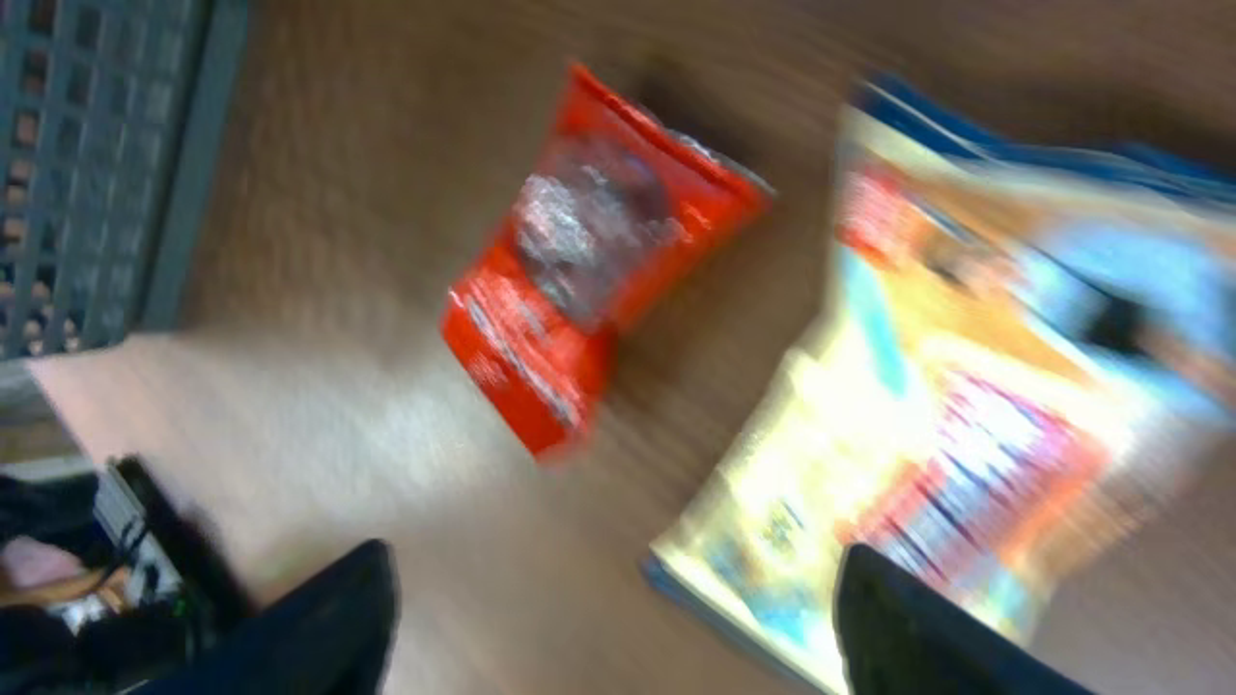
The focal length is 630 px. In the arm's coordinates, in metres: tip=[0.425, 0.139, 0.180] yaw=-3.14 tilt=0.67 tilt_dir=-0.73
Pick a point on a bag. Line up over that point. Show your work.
Bag: at (993, 414)
Going straight down, the gripper lands at: (836, 435)
Gap right in the picture: about 0.052 m
Gap up in the picture: about 0.014 m
Picture right, in the arm's axes = (cos(yaw), sin(yaw)) = (cos(-3.14), sin(-3.14)) = (-1.000, -0.002)
Picture up, in the arm's axes = (-sin(yaw), cos(yaw)) = (0.002, -1.000)
Move = gap right * picture right + gap up * picture up = 0.052 * (-1.000, -0.002) + 0.014 * (0.002, -1.000) = (-0.052, -0.014) m
Target = tip + move = (0.425, 0.139) + (-0.052, -0.014) = (0.373, 0.125) m
Distance to move = sqrt((-0.052)^2 + (-0.014)^2) = 0.054 m
Lined up to begin with (within 0.02 m)? 0.054 >= 0.02, so no
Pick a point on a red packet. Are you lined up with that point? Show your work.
Red packet: at (632, 201)
Going straight down, the gripper lands at: (836, 435)
Gap right in the picture: about -0.084 m
Gap up in the picture: about 0.096 m
Picture right, in the arm's axes = (cos(yaw), sin(yaw)) = (cos(-3.14), sin(-3.14)) = (-1.000, -0.002)
Picture up, in the arm's axes = (-sin(yaw), cos(yaw)) = (0.002, -1.000)
Move = gap right * picture right + gap up * picture up = -0.084 * (-1.000, -0.002) + 0.096 * (0.002, -1.000) = (0.084, -0.096) m
Target = tip + move = (0.425, 0.139) + (0.084, -0.096) = (0.509, 0.043) m
Distance to move = sqrt(0.084^2 + (-0.096)^2) = 0.128 m
Lined up (within 0.02 m)? 0.128 >= 0.02, so no
